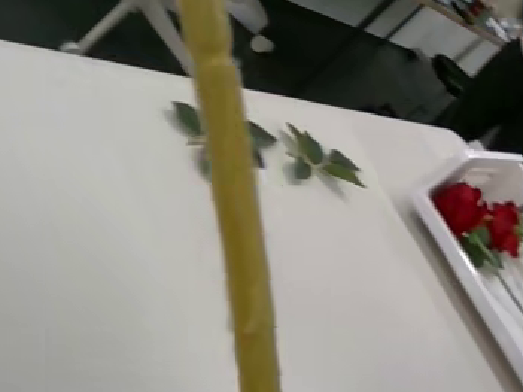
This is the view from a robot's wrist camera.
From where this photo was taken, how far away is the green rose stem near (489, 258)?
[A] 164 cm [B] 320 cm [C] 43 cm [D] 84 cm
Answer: D
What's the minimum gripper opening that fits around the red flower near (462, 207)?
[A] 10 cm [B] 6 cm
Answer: B
